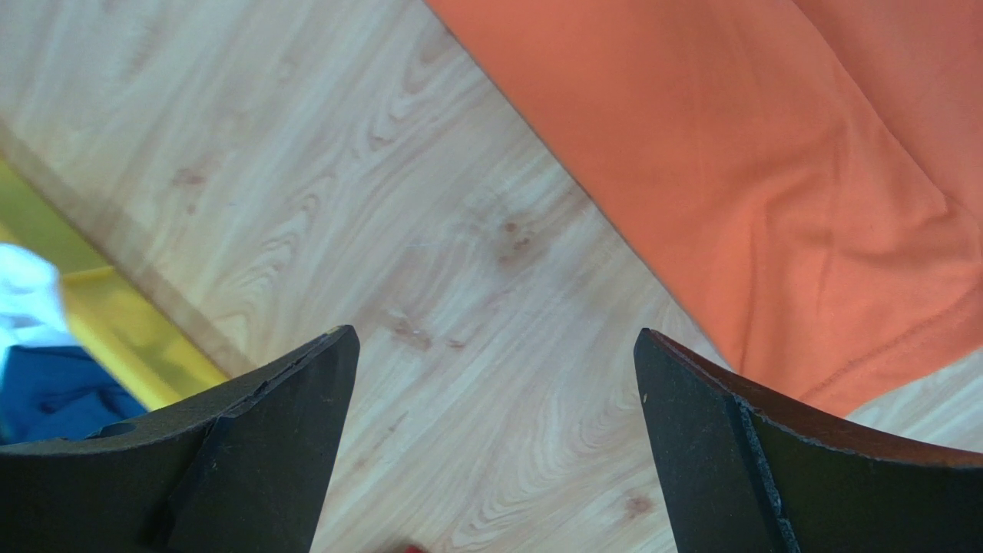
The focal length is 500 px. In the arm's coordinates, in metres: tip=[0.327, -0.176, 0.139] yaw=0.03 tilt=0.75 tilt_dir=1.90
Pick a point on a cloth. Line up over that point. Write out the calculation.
Cloth: pixel (759, 125)
Going straight down, the gripper lands at: (563, 278)
Error right in the image ≈ 0.091 m
Error up in the image ≈ 0.080 m
Image right, in the arm's axes = (cos(yaw), sin(yaw)) = (cos(0.03), sin(0.03)) = (1.000, 0.030)
Image up, in the arm's axes = (-sin(yaw), cos(yaw)) = (-0.030, 1.000)
Move = error right × image right + error up × image up = 0.091 × (1.000, 0.030) + 0.080 × (-0.030, 1.000) = (0.089, 0.083) m
Target = tip + move = (0.327, -0.176) + (0.089, 0.083) = (0.416, -0.093) m
Length of the move = √(0.089² + 0.083²) = 0.122 m
Already lined up (within 0.02 m)? 0.122 ≥ 0.02, so no
